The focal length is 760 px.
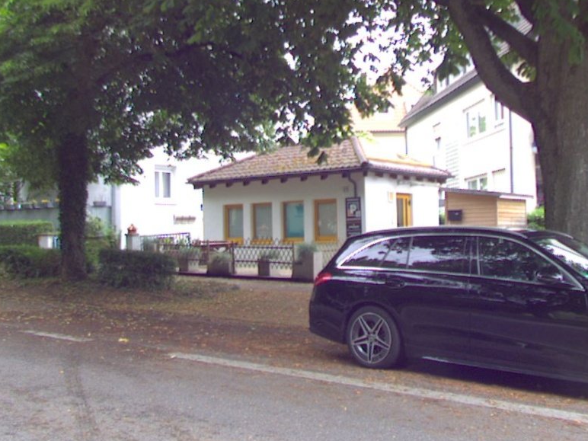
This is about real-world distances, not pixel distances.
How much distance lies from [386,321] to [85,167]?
10.3 metres

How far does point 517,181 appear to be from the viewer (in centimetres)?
2531

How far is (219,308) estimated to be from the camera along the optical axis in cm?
1358

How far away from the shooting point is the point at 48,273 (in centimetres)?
1679

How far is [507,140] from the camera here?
85.4ft

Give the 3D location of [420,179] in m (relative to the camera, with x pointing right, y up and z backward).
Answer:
(3.72, 1.19, -22.30)

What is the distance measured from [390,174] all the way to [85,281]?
867cm

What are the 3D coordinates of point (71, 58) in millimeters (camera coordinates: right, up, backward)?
(-3247, 2304, -11016)

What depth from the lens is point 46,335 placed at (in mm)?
10306

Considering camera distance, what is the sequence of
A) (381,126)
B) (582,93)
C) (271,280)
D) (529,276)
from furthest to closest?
(381,126) → (271,280) → (582,93) → (529,276)

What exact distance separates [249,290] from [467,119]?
57.4 feet

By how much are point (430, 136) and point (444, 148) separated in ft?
7.27

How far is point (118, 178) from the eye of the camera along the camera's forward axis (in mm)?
18387

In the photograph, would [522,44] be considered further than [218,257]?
No

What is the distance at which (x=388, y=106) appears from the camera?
15023 mm

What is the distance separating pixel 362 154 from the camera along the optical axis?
20.6 meters

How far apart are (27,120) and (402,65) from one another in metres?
7.25

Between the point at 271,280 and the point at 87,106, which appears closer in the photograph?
the point at 87,106

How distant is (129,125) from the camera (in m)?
16.5

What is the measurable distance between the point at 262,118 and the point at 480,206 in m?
7.44

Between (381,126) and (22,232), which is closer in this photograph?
(22,232)

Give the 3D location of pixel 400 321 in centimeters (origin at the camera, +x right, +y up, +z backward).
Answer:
(105, -97, -754)

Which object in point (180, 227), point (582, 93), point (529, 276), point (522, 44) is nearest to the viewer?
point (529, 276)
